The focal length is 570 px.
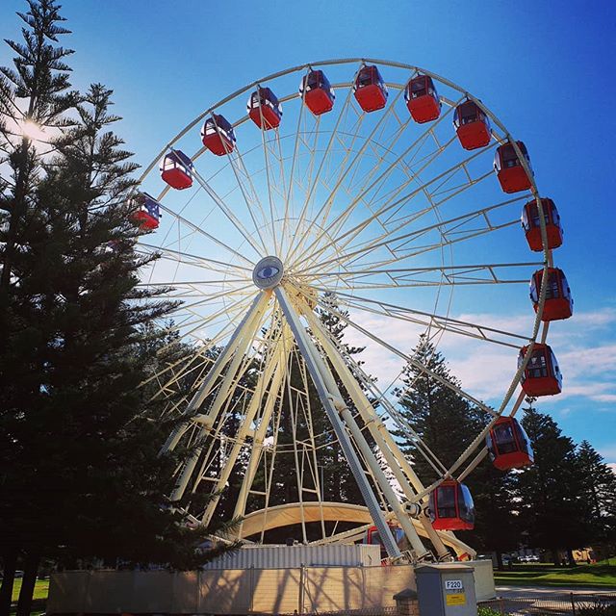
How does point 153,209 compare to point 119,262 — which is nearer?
point 119,262

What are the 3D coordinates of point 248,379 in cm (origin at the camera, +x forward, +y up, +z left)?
(3416, -426, 352)

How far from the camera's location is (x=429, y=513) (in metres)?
12.3

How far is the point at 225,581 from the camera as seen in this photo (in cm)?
1151

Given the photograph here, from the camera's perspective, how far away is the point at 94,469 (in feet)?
28.3

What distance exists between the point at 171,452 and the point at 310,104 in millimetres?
10650

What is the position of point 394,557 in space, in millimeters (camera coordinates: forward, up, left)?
(10703, -4651, -1604)

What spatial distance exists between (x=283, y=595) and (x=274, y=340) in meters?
6.91

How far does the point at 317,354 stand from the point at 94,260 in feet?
17.9

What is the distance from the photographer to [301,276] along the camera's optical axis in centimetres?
1548

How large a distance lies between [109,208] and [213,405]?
5.21m

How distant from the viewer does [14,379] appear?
8.88 metres

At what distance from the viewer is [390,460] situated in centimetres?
1277

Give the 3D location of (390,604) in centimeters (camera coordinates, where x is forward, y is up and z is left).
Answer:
(998, -516, -143)

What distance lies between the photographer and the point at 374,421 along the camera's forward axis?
13.2 meters

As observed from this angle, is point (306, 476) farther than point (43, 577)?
Yes

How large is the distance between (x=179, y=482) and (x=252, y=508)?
86.1 ft

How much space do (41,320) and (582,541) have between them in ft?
131

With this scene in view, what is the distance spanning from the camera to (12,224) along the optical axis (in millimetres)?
10375

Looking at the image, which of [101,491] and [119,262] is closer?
[101,491]

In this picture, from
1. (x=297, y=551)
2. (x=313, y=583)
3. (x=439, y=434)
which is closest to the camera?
(x=313, y=583)

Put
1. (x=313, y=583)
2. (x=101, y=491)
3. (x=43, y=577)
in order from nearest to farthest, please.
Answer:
(x=101, y=491), (x=313, y=583), (x=43, y=577)

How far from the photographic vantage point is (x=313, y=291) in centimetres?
1570
